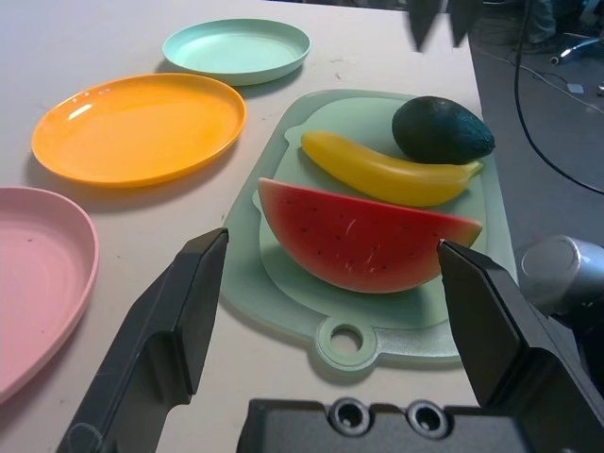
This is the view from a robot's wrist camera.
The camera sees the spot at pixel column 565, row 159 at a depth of 170 cm.
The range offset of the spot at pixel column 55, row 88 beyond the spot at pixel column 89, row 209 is 15 cm.
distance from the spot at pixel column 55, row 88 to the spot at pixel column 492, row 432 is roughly 56 cm
